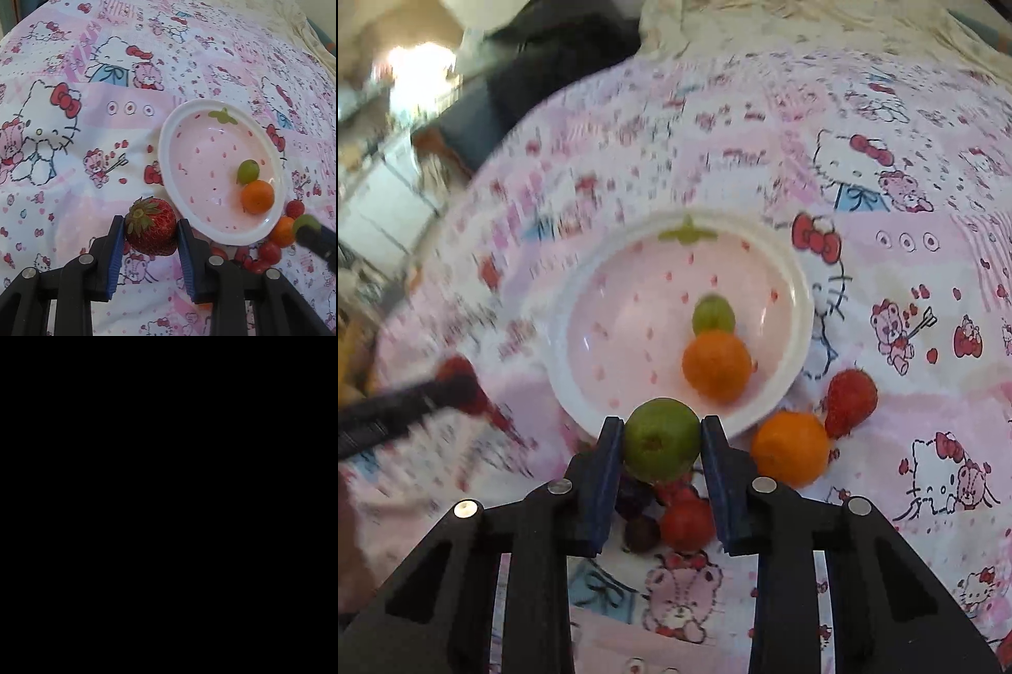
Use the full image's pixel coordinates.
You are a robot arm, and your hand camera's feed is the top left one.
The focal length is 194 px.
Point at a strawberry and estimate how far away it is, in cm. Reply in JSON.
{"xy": [151, 226], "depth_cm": 10.4}
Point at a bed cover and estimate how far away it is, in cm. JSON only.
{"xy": [30, 168], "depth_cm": 17.8}
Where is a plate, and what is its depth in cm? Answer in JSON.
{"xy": [165, 149], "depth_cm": 21.0}
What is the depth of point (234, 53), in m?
0.350
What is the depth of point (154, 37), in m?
0.297
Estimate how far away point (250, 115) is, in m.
0.278
